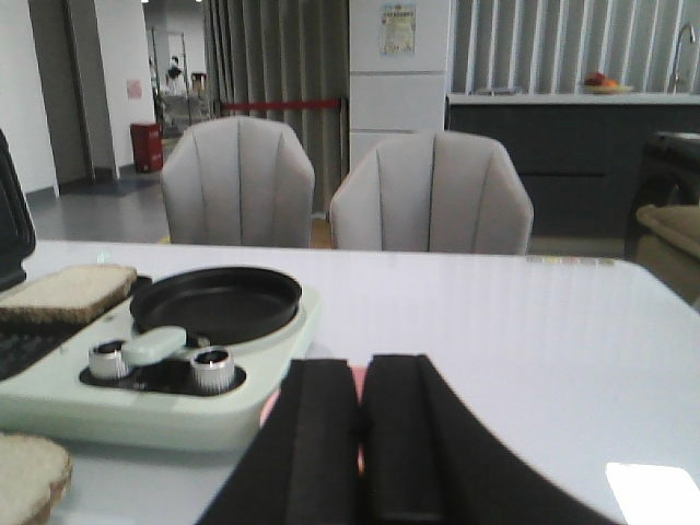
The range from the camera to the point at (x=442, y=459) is 8 centimetres.
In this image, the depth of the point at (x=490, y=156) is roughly 129 centimetres.
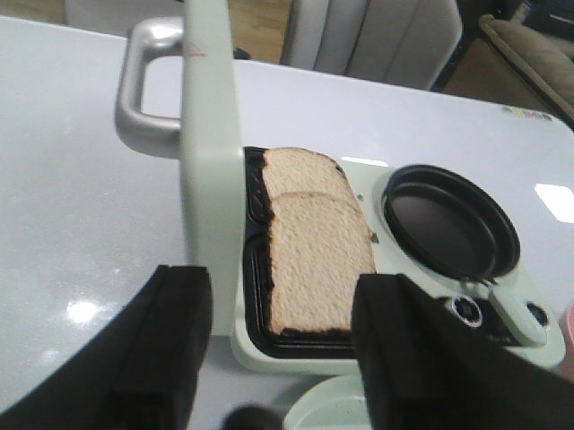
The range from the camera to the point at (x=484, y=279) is 46 centimetres.
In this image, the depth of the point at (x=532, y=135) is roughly 90 centimetres.
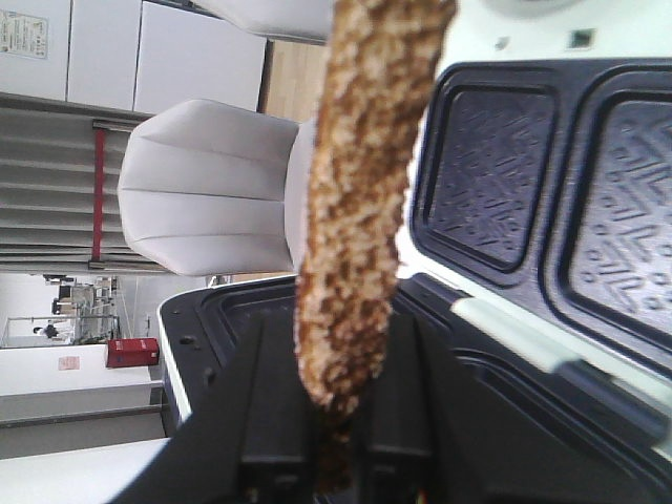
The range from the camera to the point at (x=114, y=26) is 265 centimetres.
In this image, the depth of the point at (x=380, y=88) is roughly 7 centimetres.
